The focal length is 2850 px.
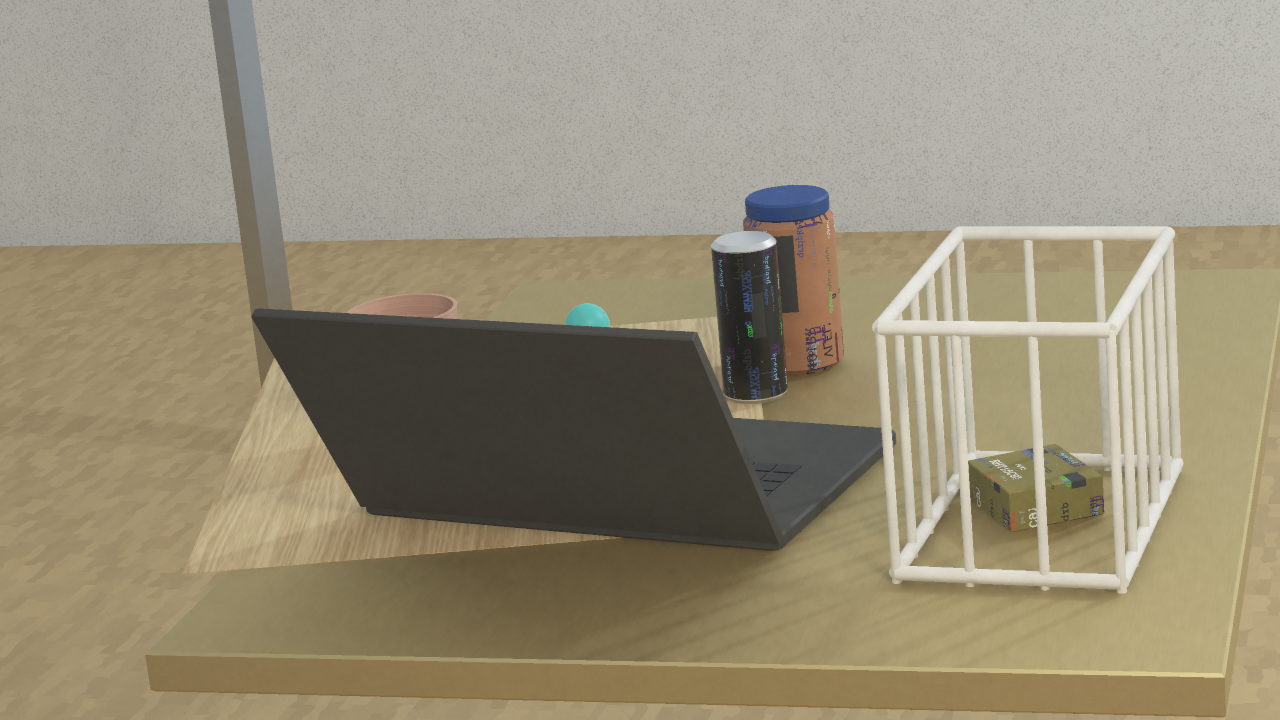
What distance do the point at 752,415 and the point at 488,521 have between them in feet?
0.945

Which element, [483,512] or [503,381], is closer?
[503,381]

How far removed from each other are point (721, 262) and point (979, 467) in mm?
341

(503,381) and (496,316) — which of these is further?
(496,316)

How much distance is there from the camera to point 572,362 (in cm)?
191.9

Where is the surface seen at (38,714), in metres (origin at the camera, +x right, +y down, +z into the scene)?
(-0.763, 0.450, 3.618)

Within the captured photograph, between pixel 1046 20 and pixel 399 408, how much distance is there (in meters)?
3.428

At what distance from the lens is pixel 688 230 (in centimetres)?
558.4

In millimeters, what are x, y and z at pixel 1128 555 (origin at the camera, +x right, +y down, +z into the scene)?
(327, 131, 1910)

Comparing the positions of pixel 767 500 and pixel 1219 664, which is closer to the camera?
pixel 1219 664

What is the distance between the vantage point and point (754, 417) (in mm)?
2291

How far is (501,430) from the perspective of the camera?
6.596ft

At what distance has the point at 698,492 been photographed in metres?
1.986

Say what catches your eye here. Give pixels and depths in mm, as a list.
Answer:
- laptop (556,429): 1986 mm
- can (749,317): 2298 mm

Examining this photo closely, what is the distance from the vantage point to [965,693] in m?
1.790

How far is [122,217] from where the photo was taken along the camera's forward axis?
590.9cm

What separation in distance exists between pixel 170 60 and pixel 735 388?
11.978ft

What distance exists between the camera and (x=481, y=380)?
1972 millimetres
